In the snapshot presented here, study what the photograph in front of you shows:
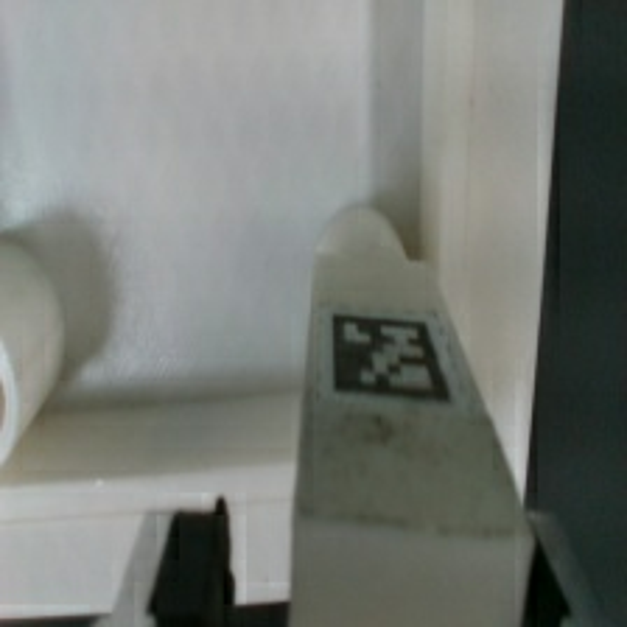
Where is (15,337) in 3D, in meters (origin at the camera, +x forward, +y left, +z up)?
(0.128, 0.088, -0.005)

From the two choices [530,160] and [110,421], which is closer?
[530,160]

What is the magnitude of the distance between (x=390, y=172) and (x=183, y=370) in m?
0.08

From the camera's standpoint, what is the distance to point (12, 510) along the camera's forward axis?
0.13m

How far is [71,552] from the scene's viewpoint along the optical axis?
0.439 ft

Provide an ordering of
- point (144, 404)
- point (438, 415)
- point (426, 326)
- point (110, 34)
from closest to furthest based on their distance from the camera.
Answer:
point (438, 415) < point (426, 326) < point (110, 34) < point (144, 404)

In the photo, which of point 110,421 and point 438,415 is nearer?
point 438,415

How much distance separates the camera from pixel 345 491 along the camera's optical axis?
0.198 feet

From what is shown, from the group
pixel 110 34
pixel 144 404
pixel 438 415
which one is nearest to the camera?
pixel 438 415

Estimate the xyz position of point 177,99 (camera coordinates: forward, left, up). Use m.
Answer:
(0.132, 0.042, 0.035)

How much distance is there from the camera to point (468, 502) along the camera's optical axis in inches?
2.46

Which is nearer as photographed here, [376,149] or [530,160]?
[530,160]

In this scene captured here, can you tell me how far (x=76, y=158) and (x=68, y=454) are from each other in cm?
5.2

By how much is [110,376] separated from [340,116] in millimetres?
91

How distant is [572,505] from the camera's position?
163 mm

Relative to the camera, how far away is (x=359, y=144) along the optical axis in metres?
0.14

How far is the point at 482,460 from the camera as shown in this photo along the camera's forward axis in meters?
0.07

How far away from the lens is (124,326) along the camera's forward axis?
0.15 m

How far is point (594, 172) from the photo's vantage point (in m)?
0.14

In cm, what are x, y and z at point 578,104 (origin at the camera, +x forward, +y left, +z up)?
(13.4, -7.9, 3.5)

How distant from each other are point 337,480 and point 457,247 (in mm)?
66

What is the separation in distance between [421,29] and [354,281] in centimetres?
5.1

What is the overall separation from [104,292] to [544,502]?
159 mm
